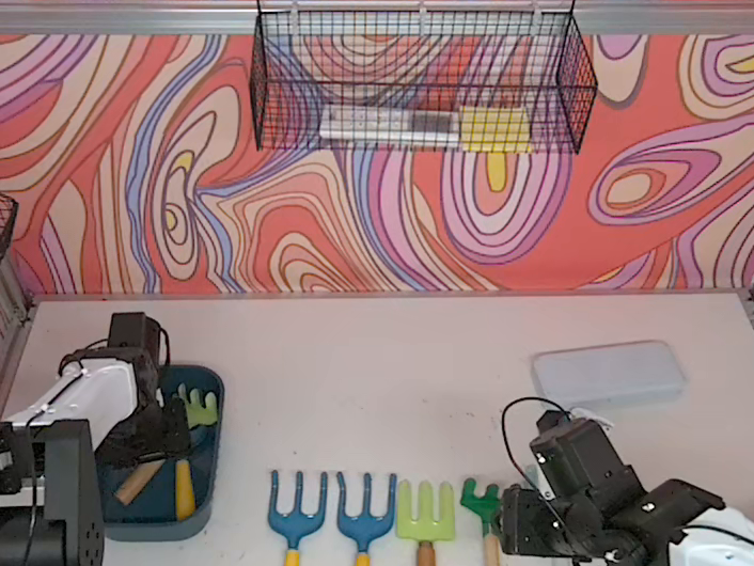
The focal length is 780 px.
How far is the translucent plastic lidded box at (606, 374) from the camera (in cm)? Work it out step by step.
Edges: (531, 383), (681, 364)
True size ≈ 22.0 cm
Size in pixels = sqrt((681 - 531)^2 + (383 - 364)^2) = 151 px
Depth = focal length * true size / size in pixels = 780 * 22.0 / 151 = 113.6 cm
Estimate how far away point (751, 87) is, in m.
1.007
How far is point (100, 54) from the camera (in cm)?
97.1
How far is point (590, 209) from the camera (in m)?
1.165
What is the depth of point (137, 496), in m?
0.996
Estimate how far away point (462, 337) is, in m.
1.263
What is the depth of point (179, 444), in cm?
94.7
